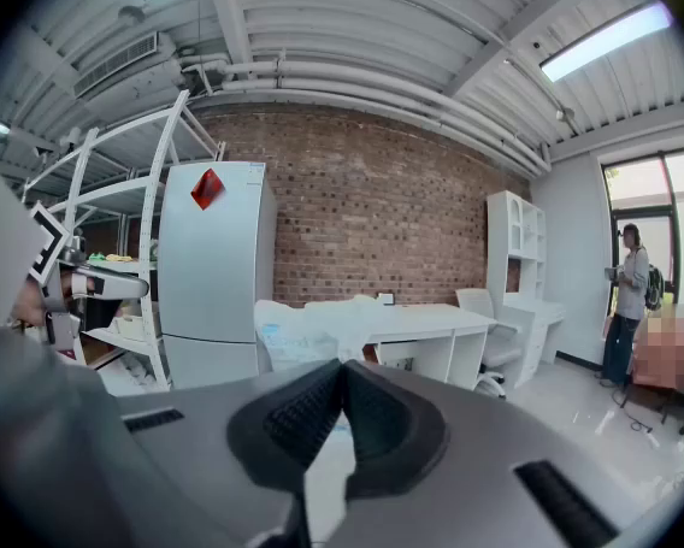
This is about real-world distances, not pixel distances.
Query: How far do you reckon pixel (497,322) is from pixel (455,193)? Reply in plain English.
Result: The distance separating pixel (497,322) and pixel (455,193) is roughly 4.7ft.
Query: Need to know the nearer one: pixel (455,193) or pixel (201,153). Reply in plain English.
Result: Of pixel (455,193) and pixel (201,153), nearest the camera position is pixel (201,153).
Query: I'd like the distance from the camera to pixel (317,157). Reply in plain English.
Result: The depth at pixel (317,157) is 4.5ft.
Query: What's the distance from my viewpoint to pixel (211,240)? Reply in plain English.
Result: The range from the camera to pixel (211,240) is 2.3ft.
Query: How much distance separates the camera from pixel (497,322)? Reply in plain English.
Result: Along the camera's viewing axis, pixel (497,322) is 4.9ft out.
Query: Can you tell how far pixel (295,204) is from the camera? Reply in plain English.
Result: The image puts pixel (295,204) at a depth of 4.5ft.
Query: Give me the depth of pixel (318,412). Reply in plain English.
Result: From where the picture was taken, pixel (318,412) is about 0.3ft away.
Query: Tell me the distance between pixel (318,412) and pixel (211,240). Reply in plain English.
Result: The estimated distance from pixel (211,240) to pixel (318,412) is 2.9ft.
